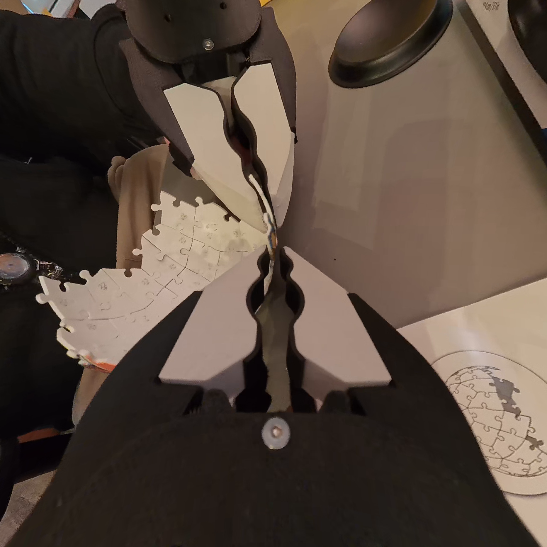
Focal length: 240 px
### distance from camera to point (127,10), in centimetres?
12.2

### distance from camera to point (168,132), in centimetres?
12.8

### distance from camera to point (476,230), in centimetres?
12.2

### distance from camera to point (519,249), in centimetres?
11.1

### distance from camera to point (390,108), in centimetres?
17.0

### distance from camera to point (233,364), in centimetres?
6.8

